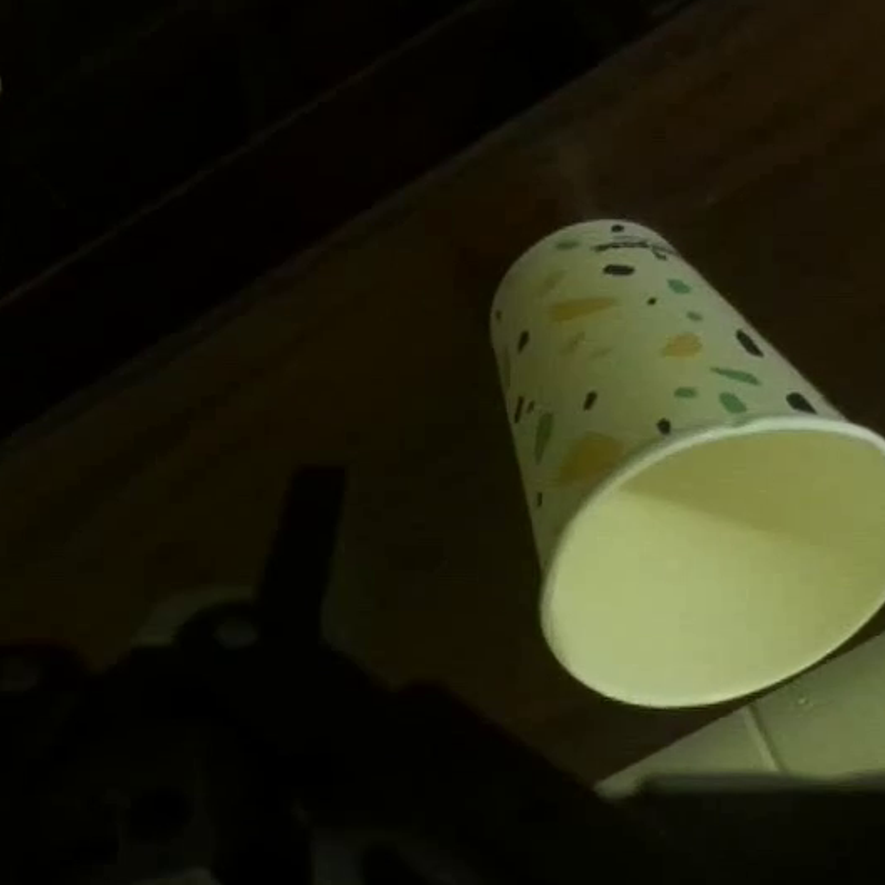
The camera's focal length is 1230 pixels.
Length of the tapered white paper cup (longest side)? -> roughly 11.4 centimeters
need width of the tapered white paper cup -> roughly 7.7 centimeters
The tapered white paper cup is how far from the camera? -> roughly 32.3 centimeters
